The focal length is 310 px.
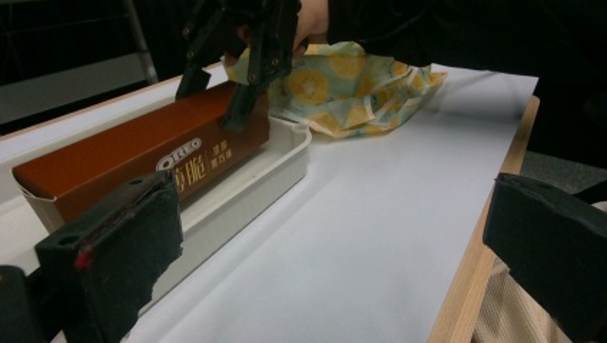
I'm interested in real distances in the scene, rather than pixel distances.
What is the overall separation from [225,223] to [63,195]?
3.72 inches

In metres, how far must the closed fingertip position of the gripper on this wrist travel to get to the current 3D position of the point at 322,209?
0.14

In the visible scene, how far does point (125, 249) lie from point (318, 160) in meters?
0.25

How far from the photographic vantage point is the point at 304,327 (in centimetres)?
17.3

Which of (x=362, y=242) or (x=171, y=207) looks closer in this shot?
(x=171, y=207)

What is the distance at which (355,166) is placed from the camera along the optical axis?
301 millimetres

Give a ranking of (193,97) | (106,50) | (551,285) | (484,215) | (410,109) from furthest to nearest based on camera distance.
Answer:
1. (106,50)
2. (410,109)
3. (193,97)
4. (484,215)
5. (551,285)

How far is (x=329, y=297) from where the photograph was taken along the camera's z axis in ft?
0.62

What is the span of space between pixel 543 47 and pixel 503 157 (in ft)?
0.37

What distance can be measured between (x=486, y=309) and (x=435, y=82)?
1.174 ft

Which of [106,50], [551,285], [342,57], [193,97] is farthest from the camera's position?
[106,50]

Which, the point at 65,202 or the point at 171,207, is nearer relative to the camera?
the point at 171,207

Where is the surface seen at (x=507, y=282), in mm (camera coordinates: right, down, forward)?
(130, 71, 194)

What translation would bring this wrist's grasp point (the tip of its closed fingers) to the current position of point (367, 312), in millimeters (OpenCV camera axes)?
(27, 75, 66)

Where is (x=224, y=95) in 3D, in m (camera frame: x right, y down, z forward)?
(-0.069, -0.068, 0.276)

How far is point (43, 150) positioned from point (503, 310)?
15.06 inches

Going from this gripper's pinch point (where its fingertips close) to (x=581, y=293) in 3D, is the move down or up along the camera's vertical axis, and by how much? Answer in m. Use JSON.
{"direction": "down", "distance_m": 0.019}

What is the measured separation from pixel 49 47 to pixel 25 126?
15.31 inches

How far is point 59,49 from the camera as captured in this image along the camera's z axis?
58.42 inches

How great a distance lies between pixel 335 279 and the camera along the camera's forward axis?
0.651 ft

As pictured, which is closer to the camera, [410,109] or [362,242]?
[362,242]

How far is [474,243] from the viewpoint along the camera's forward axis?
0.711 ft

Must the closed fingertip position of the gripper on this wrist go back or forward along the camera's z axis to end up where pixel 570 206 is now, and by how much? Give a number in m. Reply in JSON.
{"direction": "back", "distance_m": 0.044}

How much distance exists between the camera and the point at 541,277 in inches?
2.85

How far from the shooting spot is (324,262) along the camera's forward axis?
21.0cm

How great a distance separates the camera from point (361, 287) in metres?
0.19

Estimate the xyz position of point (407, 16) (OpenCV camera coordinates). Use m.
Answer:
(0.108, -0.159, 0.316)
